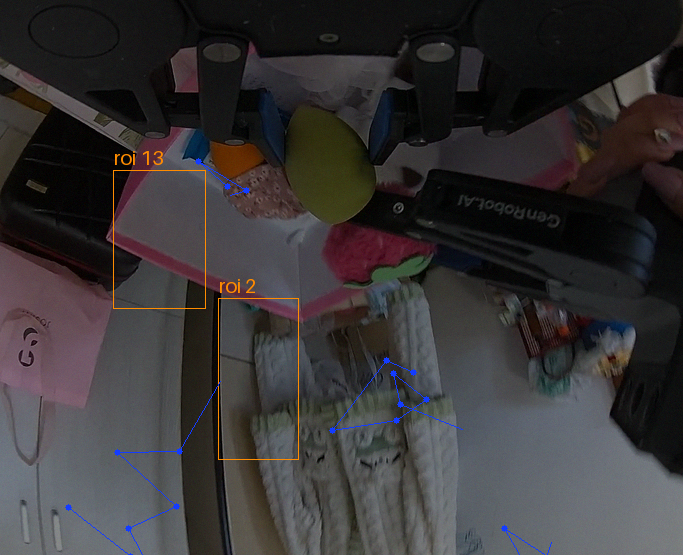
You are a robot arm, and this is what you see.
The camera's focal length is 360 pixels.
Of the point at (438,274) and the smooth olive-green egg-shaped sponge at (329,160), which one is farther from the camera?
The point at (438,274).
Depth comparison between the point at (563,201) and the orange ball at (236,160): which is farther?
The orange ball at (236,160) is further.
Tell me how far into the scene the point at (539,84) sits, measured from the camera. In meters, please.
0.058 m.
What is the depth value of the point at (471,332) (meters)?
The camera is 1.439 m from the point at (471,332).
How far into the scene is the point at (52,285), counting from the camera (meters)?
About 0.531 m.
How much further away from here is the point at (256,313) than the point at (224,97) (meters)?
About 1.210 m.
